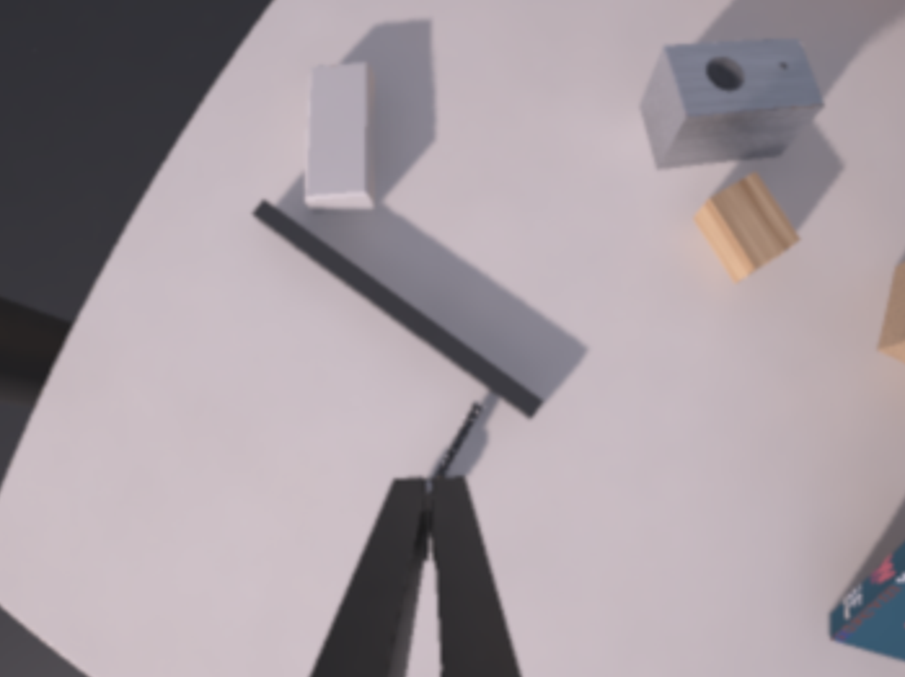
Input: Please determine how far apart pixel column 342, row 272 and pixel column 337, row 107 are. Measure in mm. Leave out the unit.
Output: 79
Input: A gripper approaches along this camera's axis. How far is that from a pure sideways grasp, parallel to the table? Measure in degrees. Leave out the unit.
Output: 80
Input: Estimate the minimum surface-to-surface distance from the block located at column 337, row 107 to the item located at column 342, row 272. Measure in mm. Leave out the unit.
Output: 9
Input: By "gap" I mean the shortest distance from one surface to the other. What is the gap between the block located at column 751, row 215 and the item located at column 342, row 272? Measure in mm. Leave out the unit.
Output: 107
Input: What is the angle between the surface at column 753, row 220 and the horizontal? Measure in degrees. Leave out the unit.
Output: 0
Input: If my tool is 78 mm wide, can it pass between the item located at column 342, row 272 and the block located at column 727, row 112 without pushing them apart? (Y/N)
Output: Y.
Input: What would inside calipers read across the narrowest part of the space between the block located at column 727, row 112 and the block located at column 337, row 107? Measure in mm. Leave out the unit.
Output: 130
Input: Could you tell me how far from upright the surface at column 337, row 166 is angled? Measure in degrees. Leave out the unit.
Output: 90
